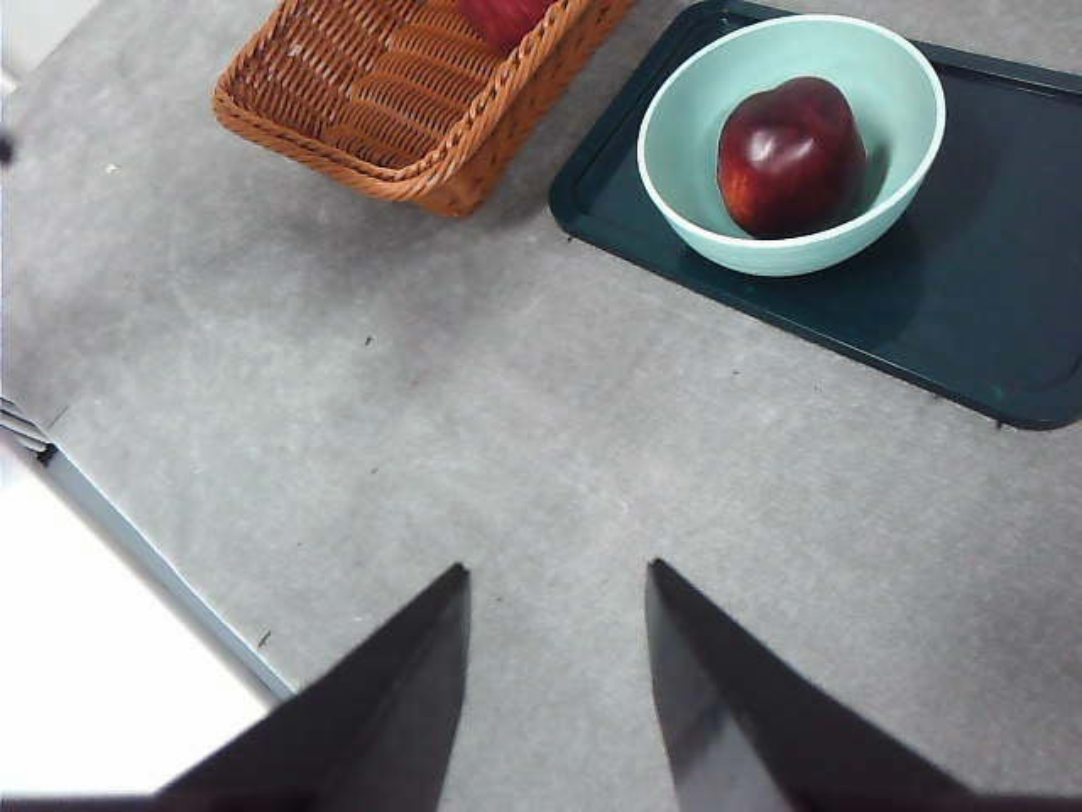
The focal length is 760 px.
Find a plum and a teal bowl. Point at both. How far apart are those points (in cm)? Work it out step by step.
Plum: pixel (790, 153), depth ~ 30.9 cm
Teal bowl: pixel (677, 188), depth ~ 34.4 cm
Gap across the image ~ 4.0 cm
Depth gap = 34.4 - 30.9 = 3.5 cm
Straight-line distance = sqrt(gap across the image**2 + depth gap**2) = sqrt(4.0**2 + 3.5**2) = 5.3 cm
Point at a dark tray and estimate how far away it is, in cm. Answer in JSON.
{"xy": [998, 339], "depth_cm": 30.5}
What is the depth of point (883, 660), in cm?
27.5
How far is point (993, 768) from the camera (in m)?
0.251
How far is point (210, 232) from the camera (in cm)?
49.3
